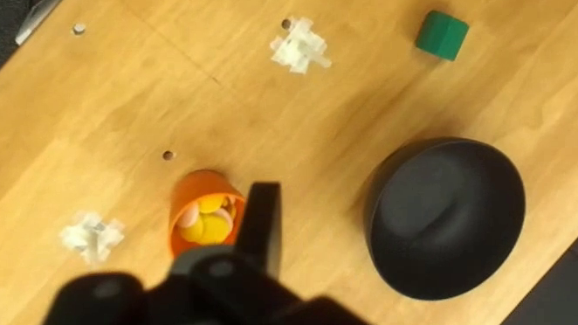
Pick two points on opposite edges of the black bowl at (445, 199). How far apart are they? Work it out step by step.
Actual size ≈ 16.2 cm
Opposite edges: (445, 138), (445, 298)
Size in pixels = 298 - 138 = 160 px
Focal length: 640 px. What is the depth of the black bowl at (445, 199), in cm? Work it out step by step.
Distance = focal length · actual size / size in pixels = 640 · 16.2 / 160 = 64.8 cm
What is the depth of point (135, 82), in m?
0.551
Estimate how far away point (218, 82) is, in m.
0.574
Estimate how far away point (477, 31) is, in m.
0.641
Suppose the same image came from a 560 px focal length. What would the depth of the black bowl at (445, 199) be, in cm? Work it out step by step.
Distance = focal length · actual size / size in pixels = 560 · 16.2 / 160 = 56.7 cm
